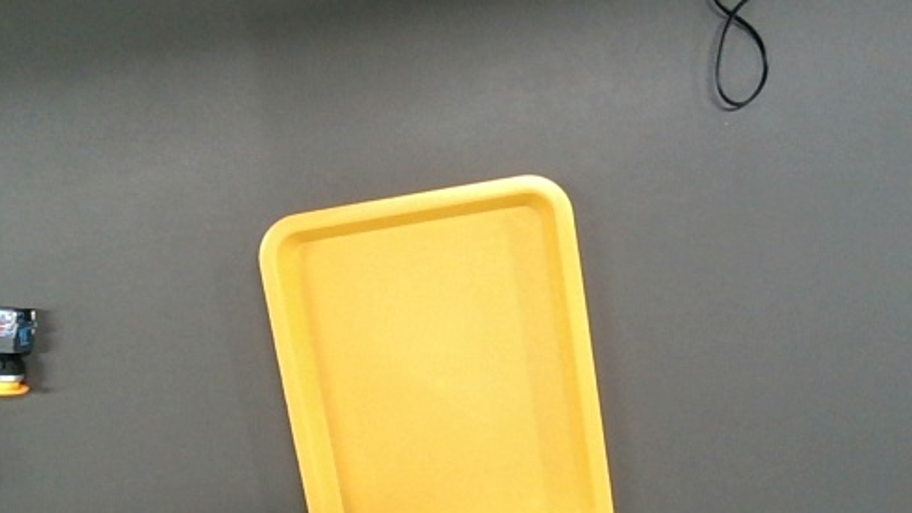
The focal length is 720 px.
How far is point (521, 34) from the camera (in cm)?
60.5
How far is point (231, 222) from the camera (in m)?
0.639
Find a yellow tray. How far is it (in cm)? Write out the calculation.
Pixel: (429, 315)
Opposite edges: (288, 407), (591, 359)
Apparent span = √((591 - 288)² + (407 - 359)²) = 307 px
True span ≈ 26.5 cm
Depth = focal length × true span / apparent span = 720 × 26.5 / 307 = 62.1 cm
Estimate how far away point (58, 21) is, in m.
0.622
